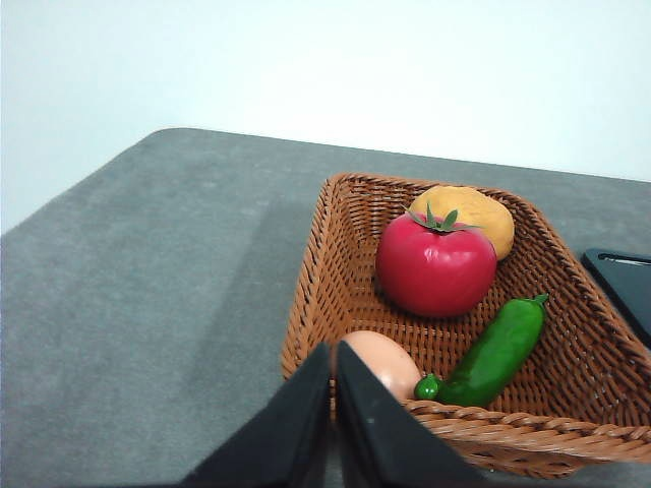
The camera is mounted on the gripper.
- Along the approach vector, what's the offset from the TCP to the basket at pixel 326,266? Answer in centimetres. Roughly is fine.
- 18 cm
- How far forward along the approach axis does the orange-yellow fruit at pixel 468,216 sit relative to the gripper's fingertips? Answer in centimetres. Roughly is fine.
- 26 cm
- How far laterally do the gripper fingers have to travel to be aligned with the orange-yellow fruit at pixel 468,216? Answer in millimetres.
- Right: 112 mm
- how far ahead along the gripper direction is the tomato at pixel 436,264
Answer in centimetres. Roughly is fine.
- 18 cm
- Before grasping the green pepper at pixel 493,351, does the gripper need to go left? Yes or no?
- No
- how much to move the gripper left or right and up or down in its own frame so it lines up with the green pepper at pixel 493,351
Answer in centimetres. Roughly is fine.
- Right: 10 cm, down: 9 cm
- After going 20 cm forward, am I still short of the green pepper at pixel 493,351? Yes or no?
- No
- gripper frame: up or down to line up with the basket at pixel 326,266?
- Down
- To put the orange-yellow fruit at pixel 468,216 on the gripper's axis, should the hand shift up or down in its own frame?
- Down
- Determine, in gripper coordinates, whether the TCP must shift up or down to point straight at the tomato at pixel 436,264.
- Down
